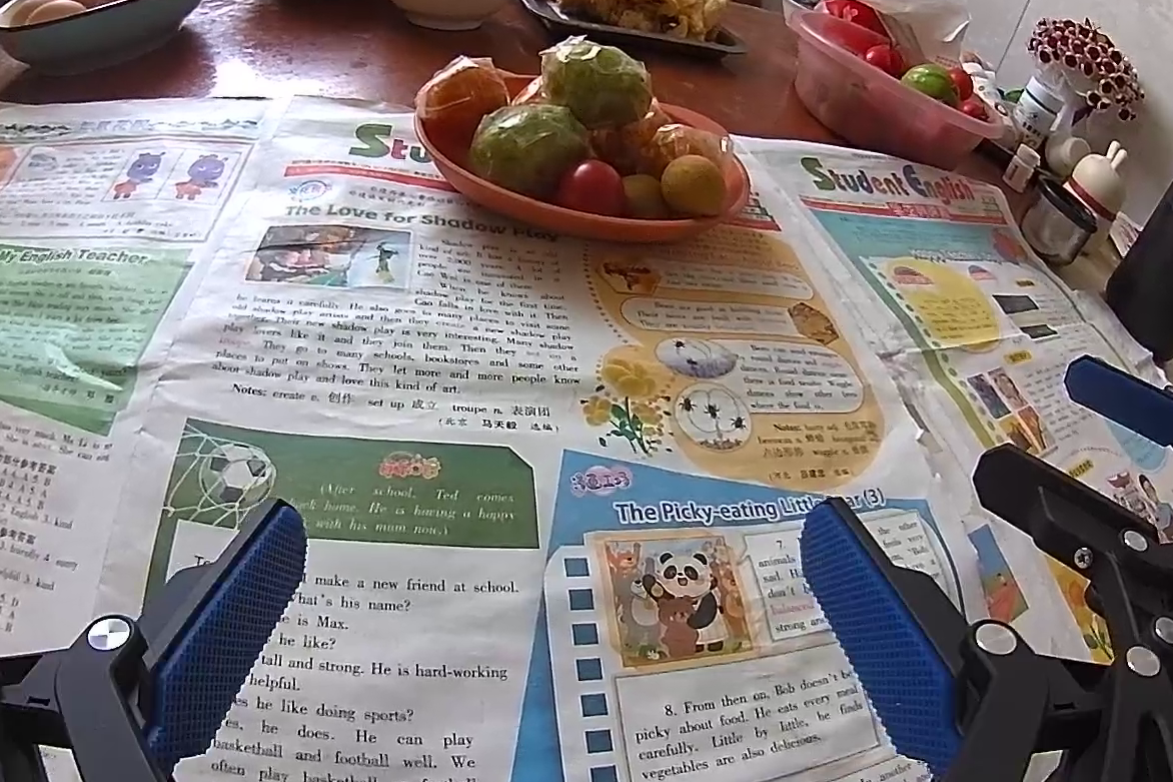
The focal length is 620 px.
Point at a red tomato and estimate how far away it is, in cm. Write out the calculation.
Location: (592, 186)
Endpoints: (562, 180), (624, 193)
Size in the image = √((624 - 562)² + (193 - 180)²) = 63 px
Real size ≈ 2.5 cm
Distance = focal length · real size / size in the image = 620 · 2.5 / 63 = 24.6 cm
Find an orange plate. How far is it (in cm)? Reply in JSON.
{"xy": [525, 208], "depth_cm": 23.1}
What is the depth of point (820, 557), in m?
0.10
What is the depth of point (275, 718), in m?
0.11
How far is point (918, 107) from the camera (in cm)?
36.6
